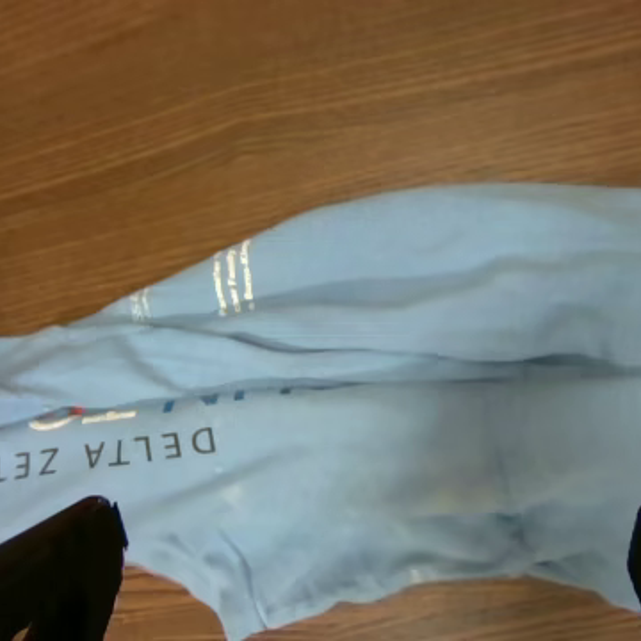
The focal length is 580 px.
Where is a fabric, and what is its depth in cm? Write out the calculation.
Pixel: (394, 403)
Endpoints: (296, 217), (328, 605)
Size in pixels = √((328 − 296)² + (605 − 217)²) = 389 px
Real size ≈ 21.8 cm
Depth = focal length × real size ÷ size in pixels = 580 × 21.8 ÷ 389 = 32.5 cm
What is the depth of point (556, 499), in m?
0.304
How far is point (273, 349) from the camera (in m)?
0.326
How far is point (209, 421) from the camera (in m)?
0.325
